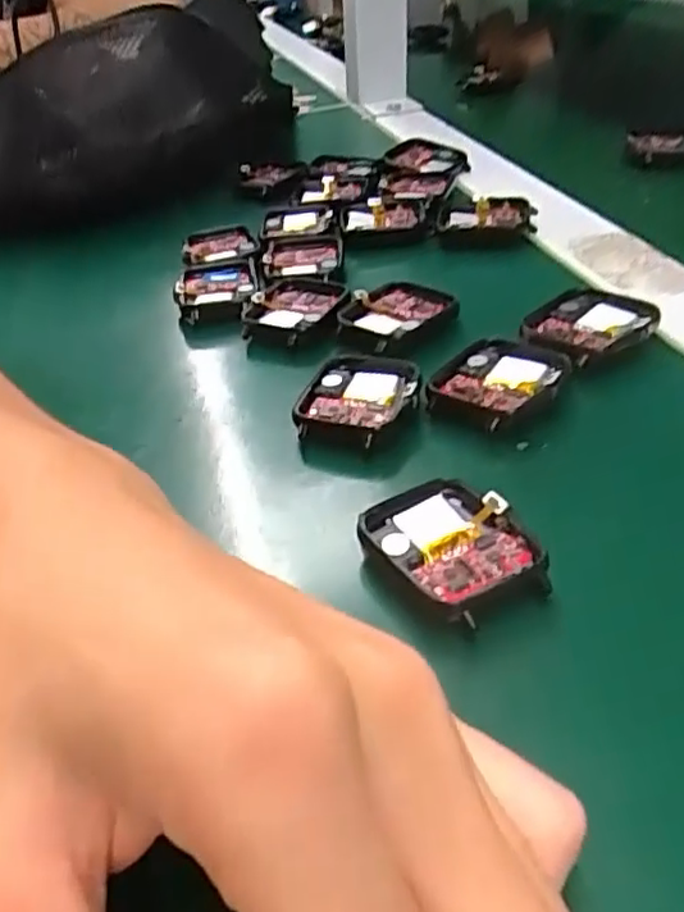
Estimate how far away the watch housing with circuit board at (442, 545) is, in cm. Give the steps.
Opposite edges: (370, 568), (509, 503)
Actual size ≈ 4.1 cm
Apparent size = sqrt((509 - 370)^2 + (568 - 503)^2) = 153 px
Focal length ≈ 770 px
Distance from the camera = focal length * actual size / apparent size = 770 * 4.1 / 153 = 20.6 cm
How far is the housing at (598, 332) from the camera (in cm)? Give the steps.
Opposite edges: (530, 312), (642, 342)
Actual size ≈ 4.3 cm
Apparent size = sqrt((642 - 530)^2 + (342 - 312)^2) = 116 px
Distance from the camera = focal length * actual size / apparent size = 770 * 4.3 / 116 = 28.5 cm
